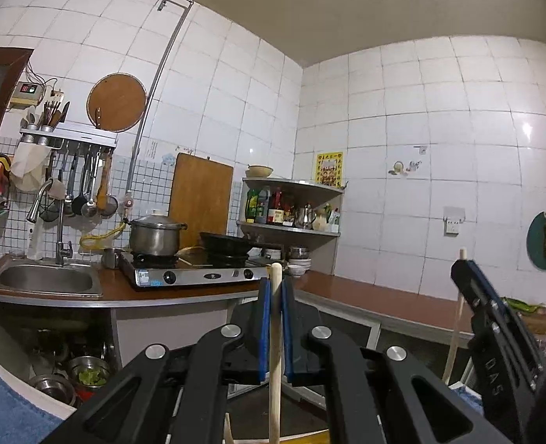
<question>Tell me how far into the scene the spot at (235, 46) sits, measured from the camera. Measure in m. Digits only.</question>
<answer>1.551</answer>
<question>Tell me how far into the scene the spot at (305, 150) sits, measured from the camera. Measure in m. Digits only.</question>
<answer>2.045</answer>
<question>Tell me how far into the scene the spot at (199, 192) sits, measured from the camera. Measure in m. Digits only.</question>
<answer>1.476</answer>
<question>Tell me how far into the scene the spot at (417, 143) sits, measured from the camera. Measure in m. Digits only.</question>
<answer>1.359</answer>
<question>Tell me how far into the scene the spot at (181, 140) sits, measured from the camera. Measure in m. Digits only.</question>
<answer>1.372</answer>
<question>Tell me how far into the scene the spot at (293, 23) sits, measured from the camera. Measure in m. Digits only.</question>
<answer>1.482</answer>
